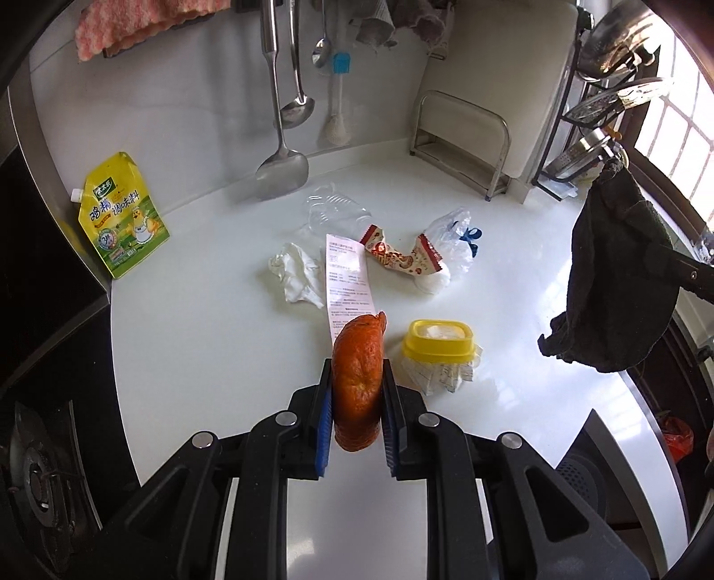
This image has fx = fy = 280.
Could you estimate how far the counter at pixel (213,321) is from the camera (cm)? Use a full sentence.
From where the picture was taken, the counter at pixel (213,321) is about 28.9 cm away.
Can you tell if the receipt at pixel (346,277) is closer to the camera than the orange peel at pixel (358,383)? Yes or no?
no
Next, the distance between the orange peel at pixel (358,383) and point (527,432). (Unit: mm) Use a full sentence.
Going straight from the orange peel at pixel (358,383) to point (527,432) covers 245 mm.
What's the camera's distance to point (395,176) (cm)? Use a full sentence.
In camera coordinates, point (395,176) has a depth of 48.7 cm.
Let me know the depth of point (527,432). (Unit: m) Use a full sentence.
Measured from the camera, point (527,432) is 0.222 m away.
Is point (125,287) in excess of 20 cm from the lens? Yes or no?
yes
